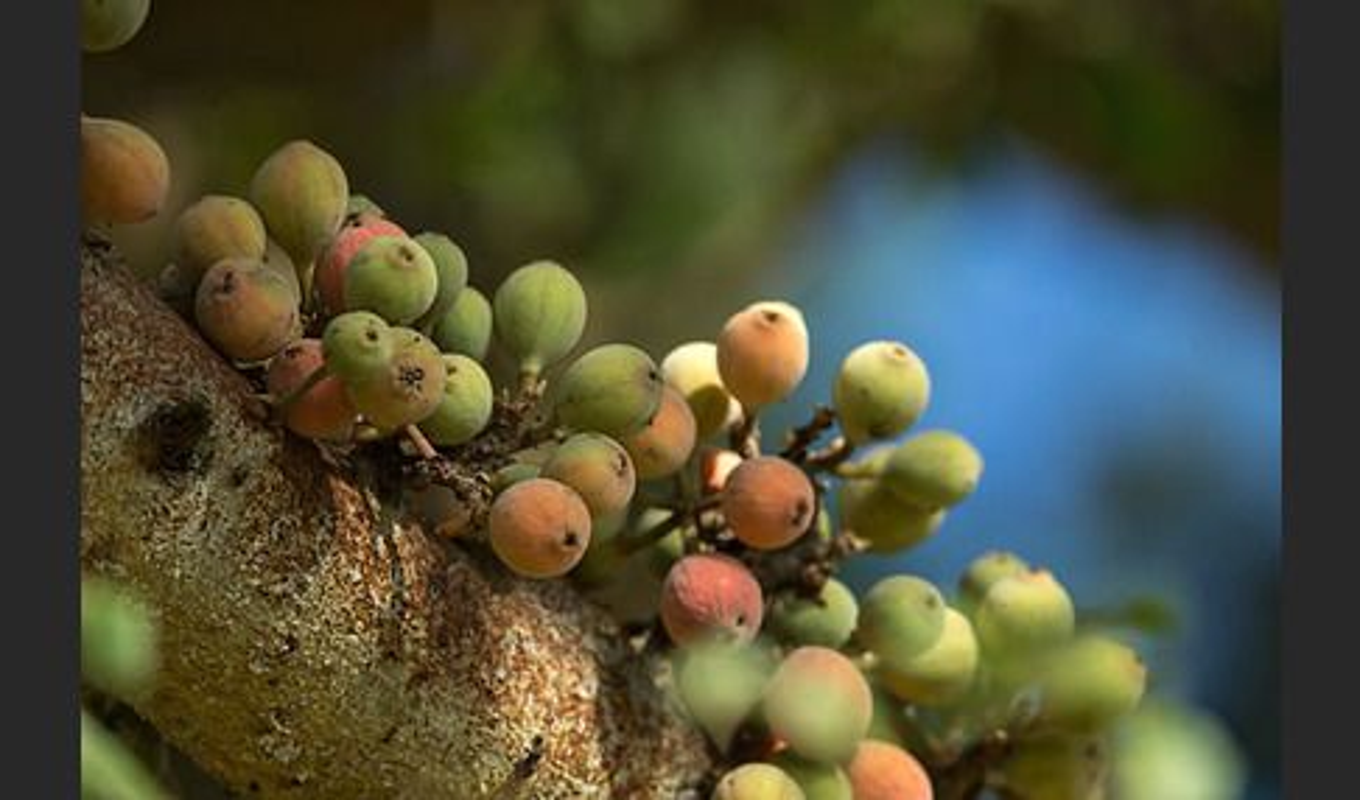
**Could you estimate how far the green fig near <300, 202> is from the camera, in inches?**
The camera is separated from the green fig near <300, 202> by 23.3 inches.

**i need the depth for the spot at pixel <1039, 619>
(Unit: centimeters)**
The spot at pixel <1039, 619> lies at roughly 68.9 centimeters from the camera.

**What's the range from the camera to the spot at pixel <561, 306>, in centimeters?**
In camera coordinates, the spot at pixel <561, 306> has a depth of 63.8 centimeters.

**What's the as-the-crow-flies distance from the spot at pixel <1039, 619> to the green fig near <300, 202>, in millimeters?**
The vector from the spot at pixel <1039, 619> to the green fig near <300, 202> has a length of 246 millimeters.

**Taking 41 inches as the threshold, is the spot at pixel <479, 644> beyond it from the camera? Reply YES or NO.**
NO

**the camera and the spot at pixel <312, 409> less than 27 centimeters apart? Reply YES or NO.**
NO

